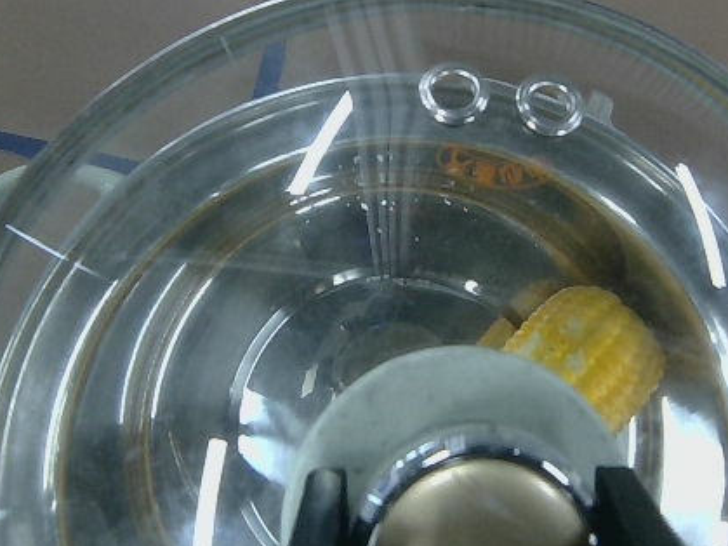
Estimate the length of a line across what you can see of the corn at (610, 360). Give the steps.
Physical size ≈ 3.9 cm
Edges: (539, 308), (652, 391)
Size in the image = √((652 - 539)² + (391 - 308)²) = 140 px
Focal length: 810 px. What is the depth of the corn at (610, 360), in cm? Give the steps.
Depth = focal length × physical size / size in the image = 810 × 3.9 / 140 = 22.6 cm
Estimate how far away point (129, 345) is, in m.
0.20
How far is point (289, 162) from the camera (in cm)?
20.1
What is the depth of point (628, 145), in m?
0.20
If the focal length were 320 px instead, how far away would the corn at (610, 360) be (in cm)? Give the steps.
Depth = focal length × physical size / size in the image = 320 × 3.9 / 140 = 8.9 cm
